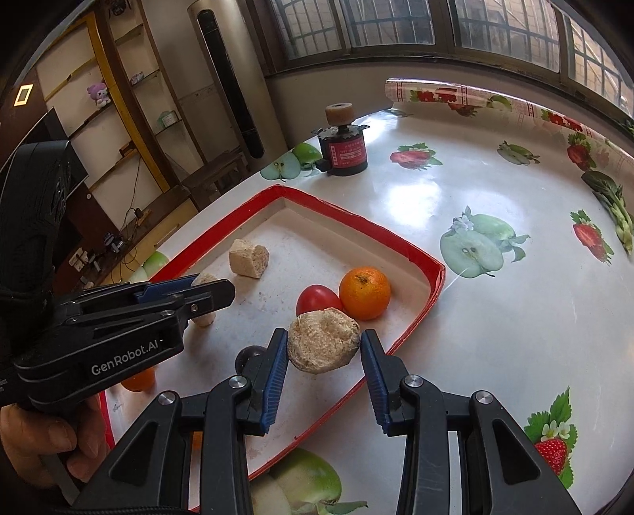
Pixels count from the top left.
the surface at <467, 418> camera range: 60 millimeters.
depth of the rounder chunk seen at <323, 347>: 109 millimeters.
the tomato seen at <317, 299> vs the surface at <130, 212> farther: The surface at <130, 212>.
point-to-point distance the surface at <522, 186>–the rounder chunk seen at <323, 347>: 310 millimeters.
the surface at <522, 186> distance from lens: 219 millimeters.
